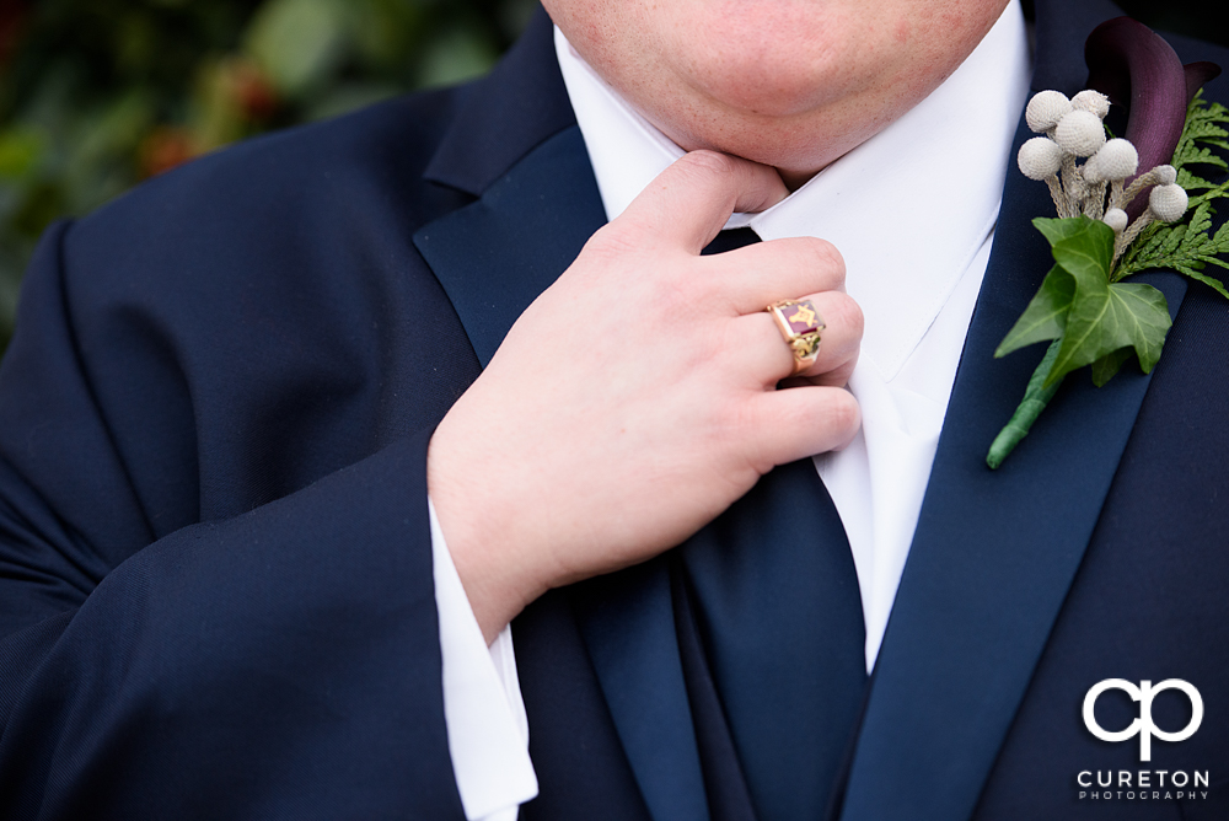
As the crow flies, the point at column 58, row 322 to the gold ring near column 799, row 329 is 28 cm.
The camera is separated from the point at column 438, row 479 by 42 cm.
The picture puts the gold ring near column 799, row 329 at a depth of 41 cm.
The distance between the lens and the green ivy leaf near column 1111, row 326 is 41 cm.
Measured point to point, the flower stem near column 1026, row 408 and the green ivy leaf near column 1111, row 326 are 3 cm apart.
The point at column 391, row 468 and the point at column 806, row 602 sit about 13 cm from each other.
